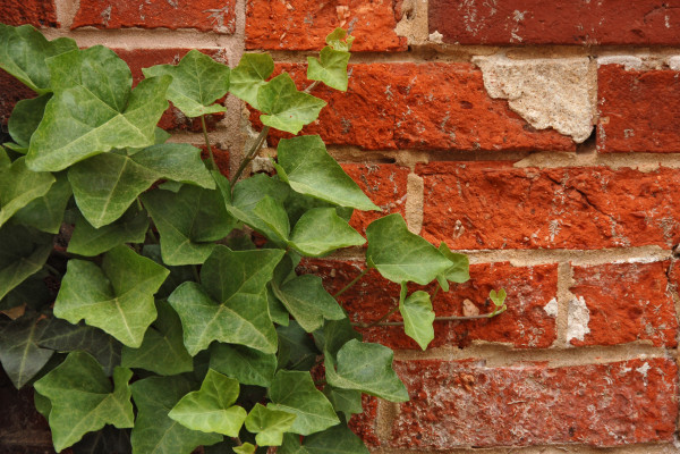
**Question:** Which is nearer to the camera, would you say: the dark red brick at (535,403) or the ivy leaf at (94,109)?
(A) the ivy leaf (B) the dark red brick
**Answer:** A

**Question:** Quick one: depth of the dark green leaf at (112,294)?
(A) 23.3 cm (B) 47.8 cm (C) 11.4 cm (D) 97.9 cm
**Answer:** B

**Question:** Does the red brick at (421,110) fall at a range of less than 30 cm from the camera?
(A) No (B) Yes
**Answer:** A

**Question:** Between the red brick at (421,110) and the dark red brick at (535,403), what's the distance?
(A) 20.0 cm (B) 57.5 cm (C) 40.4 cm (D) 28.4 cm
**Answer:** A

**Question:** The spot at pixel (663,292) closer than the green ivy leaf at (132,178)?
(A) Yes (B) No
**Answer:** B

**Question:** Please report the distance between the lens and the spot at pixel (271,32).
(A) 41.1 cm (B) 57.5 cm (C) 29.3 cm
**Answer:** B

